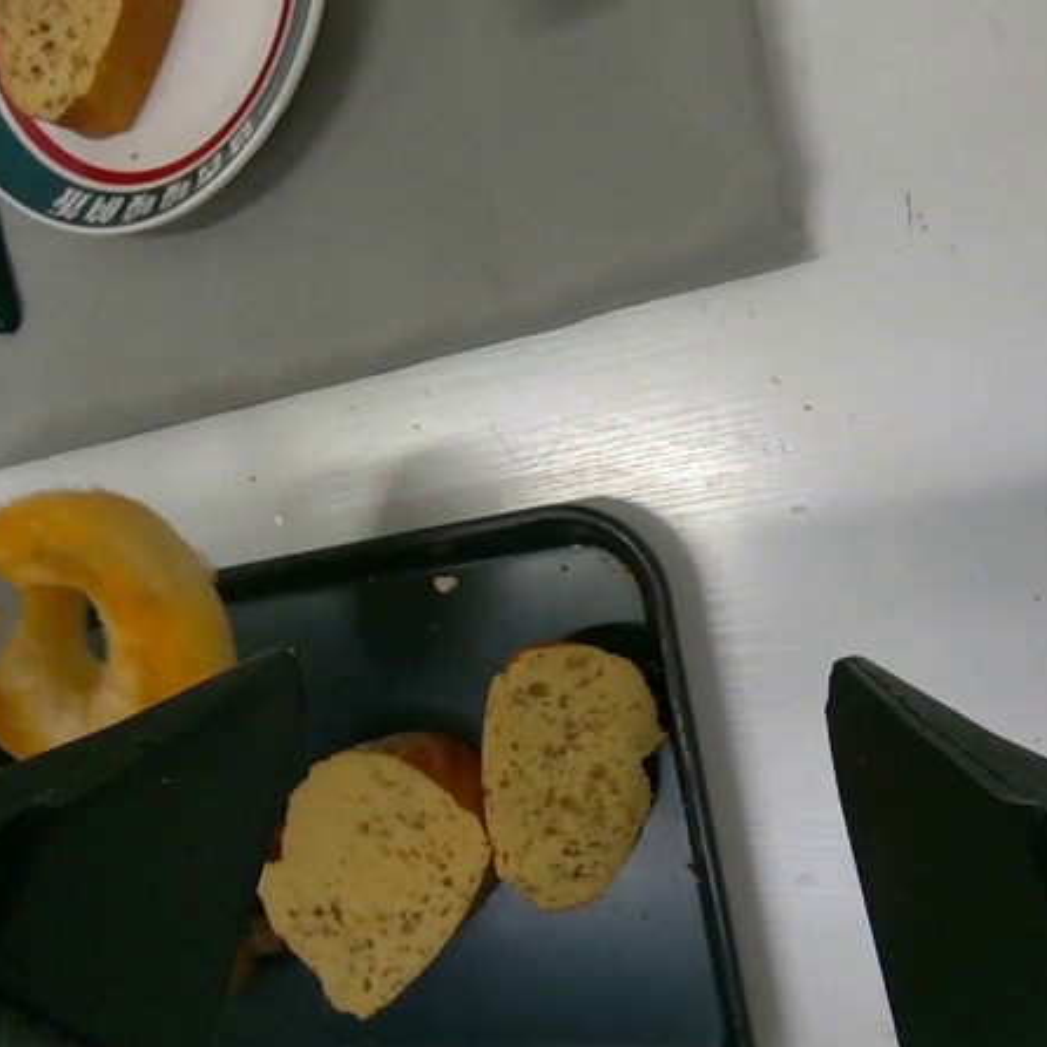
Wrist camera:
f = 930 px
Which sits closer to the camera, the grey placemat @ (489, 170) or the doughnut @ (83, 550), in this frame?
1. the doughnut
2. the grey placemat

1

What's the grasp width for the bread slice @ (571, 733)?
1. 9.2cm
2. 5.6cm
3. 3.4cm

2

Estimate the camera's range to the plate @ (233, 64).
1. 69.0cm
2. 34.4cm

2

